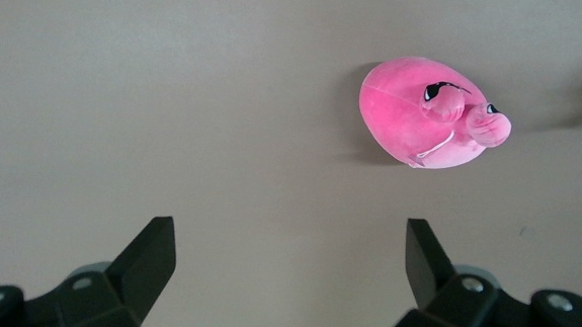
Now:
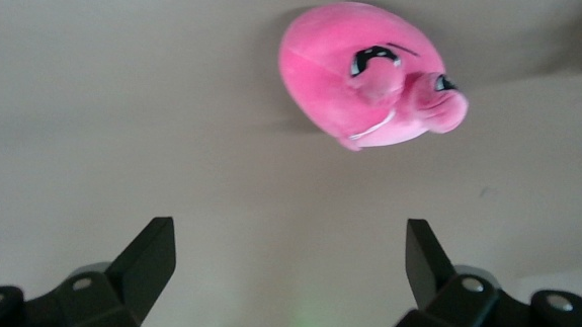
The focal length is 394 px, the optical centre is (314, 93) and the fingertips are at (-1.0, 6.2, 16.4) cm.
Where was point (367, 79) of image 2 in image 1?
[438, 100]
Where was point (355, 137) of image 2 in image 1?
[422, 155]
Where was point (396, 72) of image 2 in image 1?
[460, 95]
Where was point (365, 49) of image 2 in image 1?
[434, 83]
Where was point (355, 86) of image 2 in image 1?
[428, 108]
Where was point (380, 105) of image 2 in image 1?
[447, 122]
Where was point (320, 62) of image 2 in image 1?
[397, 95]
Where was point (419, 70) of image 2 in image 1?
[472, 103]
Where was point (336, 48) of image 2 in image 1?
[410, 84]
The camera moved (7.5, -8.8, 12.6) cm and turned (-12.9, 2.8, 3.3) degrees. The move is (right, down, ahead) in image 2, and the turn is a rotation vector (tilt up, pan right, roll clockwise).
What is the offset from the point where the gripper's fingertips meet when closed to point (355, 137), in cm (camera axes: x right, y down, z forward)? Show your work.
In image 1: (422, 155)
Lens distortion: small
With the camera's turn undone = (422, 155) rotated by (12.9, -2.8, -3.3) degrees = (401, 60)
Disparity in y = 60 - 137 = -77 px
Pixels from centre = 60 - 93 = -33 px
Depth = (focal length * move down - pixels from centre * move ahead) / disparity = (394 * (-8.8) - (-33) * 12.6) / (-77) = (-3467.2 - (-415.8)) / (-77) = -3051.4 / (-77) = 39.6 cm
Right of the camera = (x - centre x) * depth / focal length = (355 - 314) * 39.6 / 394 = 4.1 cm
Down from the camera = (y - centre y) * depth / focal length = (137 - 93) * 39.6 / 394 = 4.4 cm
Offset = (right, down, depth) - fingertips = (4.1, 4.4, 39.6) - (-1.0, 6.2, 16.4) = (5.1, -1.8, 23.2) cm
Is that point where the fingertips would close? no
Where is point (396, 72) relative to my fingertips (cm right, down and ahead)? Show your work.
In image 1: (460, 95)
Lens distortion: small
With the camera's turn undone = (460, 95) rotated by (12.9, -2.8, -3.3) degrees = (439, -2)
Disparity in y = -2 - 72 = -74 px
Pixels from centre = -2 - 93 = -95 px
Depth = (focal length * move down - pixels from centre * move ahead) / disparity = (394 * (-8.8) - (-95) * 12.6) / (-74) = (-3467.2 - (-1197)) / (-74) = -2270.2 / (-74) = 30.7 cm
Right of the camera = (x - centre x) * depth / focal length = (396 - 314) * 30.7 / 394 = 6.4 cm
Down from the camera = (y - centre y) * depth / focal length = (72 - 93) * 30.7 / 394 = -1.6 cm
Offset = (right, down, depth) - fingertips = (6.4, -1.6, 30.7) - (-1.0, 6.2, 16.4) = (7.4, -7.8, 14.3) cm
Is that point where the fingertips would close? no
